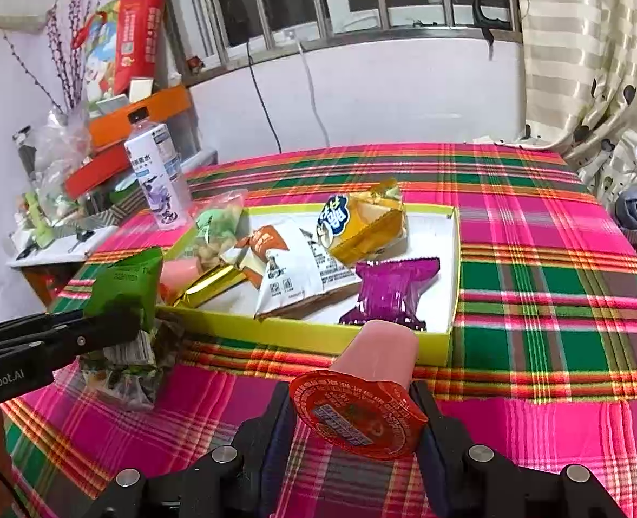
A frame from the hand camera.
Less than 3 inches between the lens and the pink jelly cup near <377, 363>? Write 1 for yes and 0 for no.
0

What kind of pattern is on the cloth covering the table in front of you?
A colourful plaid pattern

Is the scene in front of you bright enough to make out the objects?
Yes, the scene is well lit and the objects are easy to make out.

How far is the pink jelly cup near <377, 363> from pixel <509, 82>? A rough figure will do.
29 inches

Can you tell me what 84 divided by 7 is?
It is 12

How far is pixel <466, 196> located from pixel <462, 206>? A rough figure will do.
1 inch

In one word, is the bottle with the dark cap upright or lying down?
Upright

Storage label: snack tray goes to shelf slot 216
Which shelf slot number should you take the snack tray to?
Slot 216

